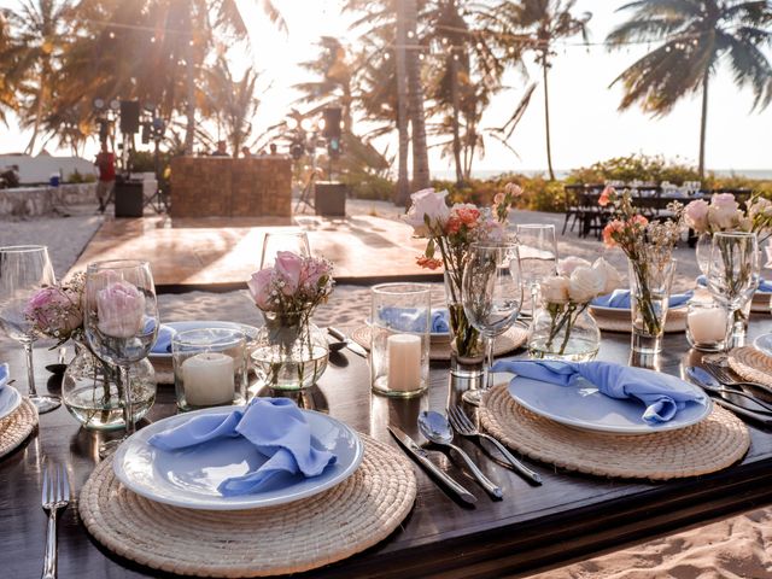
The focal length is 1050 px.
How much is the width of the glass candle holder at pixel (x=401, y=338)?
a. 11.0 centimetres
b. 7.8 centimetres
b
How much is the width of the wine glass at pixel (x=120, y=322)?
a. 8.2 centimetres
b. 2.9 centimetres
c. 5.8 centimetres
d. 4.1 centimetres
a
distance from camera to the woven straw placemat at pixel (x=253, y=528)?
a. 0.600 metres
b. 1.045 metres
b
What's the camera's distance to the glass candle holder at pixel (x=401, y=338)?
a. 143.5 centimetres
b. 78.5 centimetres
a
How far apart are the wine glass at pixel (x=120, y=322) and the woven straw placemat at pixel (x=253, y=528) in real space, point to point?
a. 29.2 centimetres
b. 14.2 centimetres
a
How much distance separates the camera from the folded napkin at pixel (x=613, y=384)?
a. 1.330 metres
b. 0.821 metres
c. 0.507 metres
a
